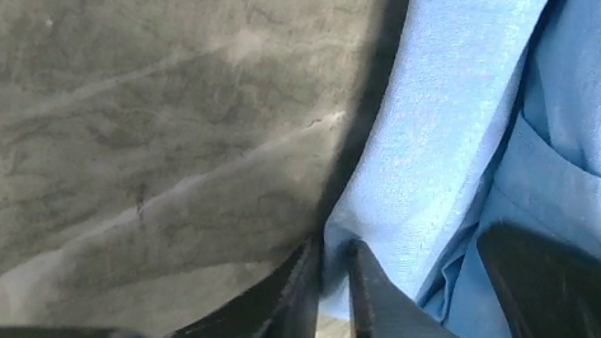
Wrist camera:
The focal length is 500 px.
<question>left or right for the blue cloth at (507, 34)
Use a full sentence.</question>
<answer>The lateral correction needed for the blue cloth at (507, 34) is to the right.</answer>
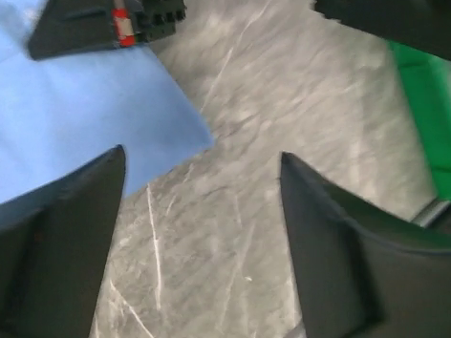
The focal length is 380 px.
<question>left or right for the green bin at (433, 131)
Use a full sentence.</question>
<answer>The lateral correction needed for the green bin at (433, 131) is to the right.</answer>
